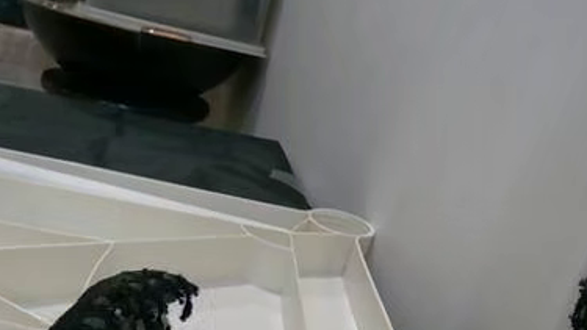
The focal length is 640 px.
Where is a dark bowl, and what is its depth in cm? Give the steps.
Location: (94, 43)
Opposite edges: (24, 13), (217, 84)
Apparent size = √((217 - 24)² + (84 - 13)²) = 206 px
Physical size ≈ 28.5 cm
Depth = focal length · physical size / apparent size = 640 · 28.5 / 206 = 88.5 cm
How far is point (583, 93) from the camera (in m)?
0.305
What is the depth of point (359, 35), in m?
0.593
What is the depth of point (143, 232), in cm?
43.1
